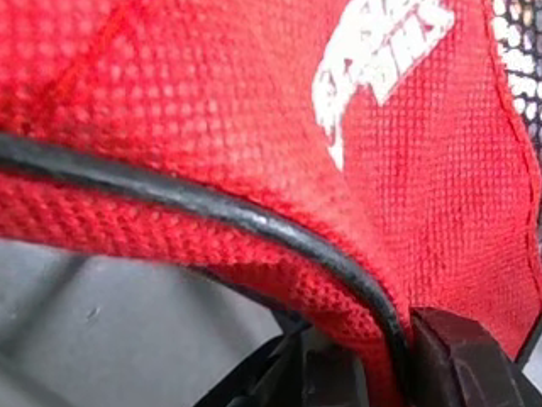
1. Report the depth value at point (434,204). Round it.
14 cm.
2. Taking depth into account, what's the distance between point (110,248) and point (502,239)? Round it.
12 cm.
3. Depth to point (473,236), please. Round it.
15 cm.
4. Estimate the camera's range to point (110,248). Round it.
6 cm.
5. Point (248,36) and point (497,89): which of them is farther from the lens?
Point (497,89).
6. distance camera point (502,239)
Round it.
16 cm.
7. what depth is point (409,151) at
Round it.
13 cm.
